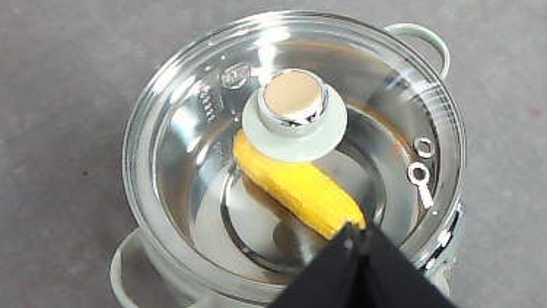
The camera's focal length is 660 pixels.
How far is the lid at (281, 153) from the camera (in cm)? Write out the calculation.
Real size ≈ 24.3 cm
Endpoints: (128, 190), (457, 111)
Apparent size = √((457 - 128)² + (190 - 111)²) = 338 px
Depth = focal length × real size / apparent size = 660 × 24.3 / 338 = 47.4 cm
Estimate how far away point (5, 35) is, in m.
0.694
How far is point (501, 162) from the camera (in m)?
0.635
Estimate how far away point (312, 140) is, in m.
0.437
